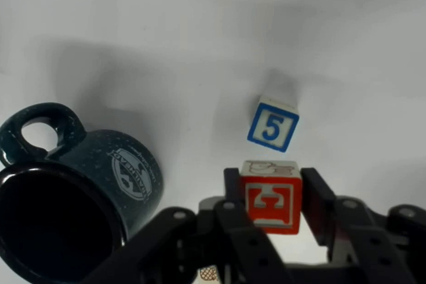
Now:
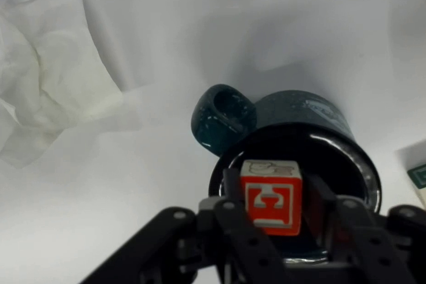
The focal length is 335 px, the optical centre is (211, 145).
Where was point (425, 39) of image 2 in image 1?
[238, 137]
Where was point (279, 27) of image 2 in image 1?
[129, 76]
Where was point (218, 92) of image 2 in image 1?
[43, 110]
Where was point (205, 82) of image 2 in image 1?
[54, 94]
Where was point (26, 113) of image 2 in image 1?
out of view
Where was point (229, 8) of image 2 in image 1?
[92, 40]
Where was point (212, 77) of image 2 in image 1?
[61, 92]
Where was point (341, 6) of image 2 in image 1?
[182, 82]
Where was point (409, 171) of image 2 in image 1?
hidden
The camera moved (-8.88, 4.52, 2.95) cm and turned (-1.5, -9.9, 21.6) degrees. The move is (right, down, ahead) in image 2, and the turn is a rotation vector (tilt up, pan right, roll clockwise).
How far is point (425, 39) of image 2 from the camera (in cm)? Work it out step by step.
Same point in image 1: (238, 137)
Lens distortion: small
Without the rotation = (238, 137) rotated by (1.5, 9.9, -21.6) degrees = (290, 107)
Disparity in x = 290 - 425 = -135 px
Pixels from centre = 290 - 211 = 79 px
Depth = (focal length × move right - pixels from centre × move ahead) / disparity = (335 × (-8.88) - 79 × 2.95) / (-135) = (-2974.8 - 233.05) / (-135) = -3207.85 / (-135) = 23.8 cm
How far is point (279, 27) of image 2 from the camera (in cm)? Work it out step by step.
Same point in image 1: (129, 76)
Lens distortion: small
Without the rotation = (129, 76) rotated by (1.5, 9.9, -21.6) degrees = (166, 93)
Disparity in x = 166 - 279 = -113 px
Pixels from centre = 166 - 211 = -45 px
Depth = (focal length × move right - pixels from centre × move ahead) / disparity = (335 × (-8.88) - (-45) × 2.95) / (-113) = (-2974.8 - (-132.75)) / (-113) = -2842.05 / (-113) = 25.2 cm
